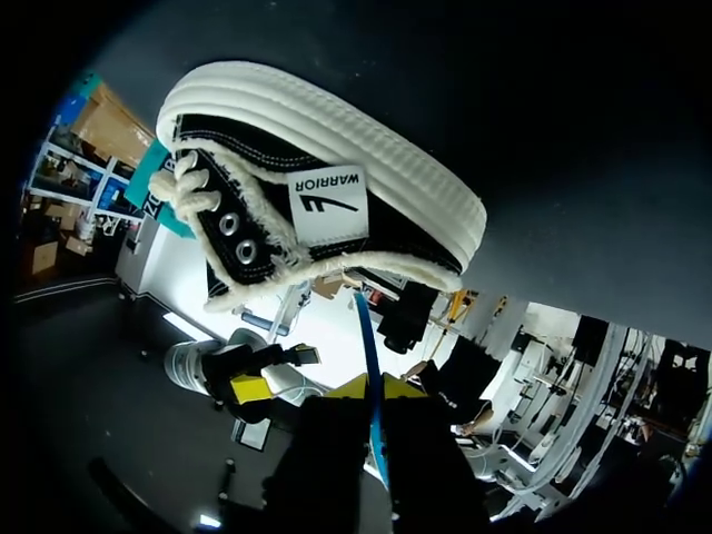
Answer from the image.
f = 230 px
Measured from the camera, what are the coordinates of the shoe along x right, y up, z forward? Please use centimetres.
(-5.4, 7.0, 9.0)
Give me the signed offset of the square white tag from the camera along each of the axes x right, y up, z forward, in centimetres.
(-2.0, 3.9, 10.0)
